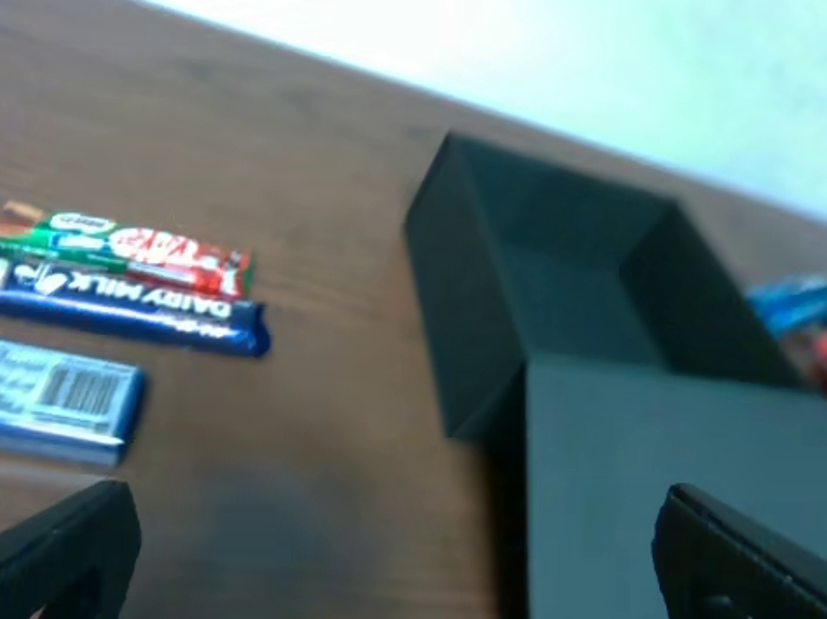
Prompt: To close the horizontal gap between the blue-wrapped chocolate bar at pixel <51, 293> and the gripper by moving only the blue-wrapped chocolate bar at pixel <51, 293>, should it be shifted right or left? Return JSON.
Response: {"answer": "right"}

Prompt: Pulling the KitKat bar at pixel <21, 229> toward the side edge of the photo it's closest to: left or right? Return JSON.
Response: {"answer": "left"}

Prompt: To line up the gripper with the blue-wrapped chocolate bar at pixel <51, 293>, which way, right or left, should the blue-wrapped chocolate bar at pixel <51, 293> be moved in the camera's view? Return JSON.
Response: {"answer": "right"}

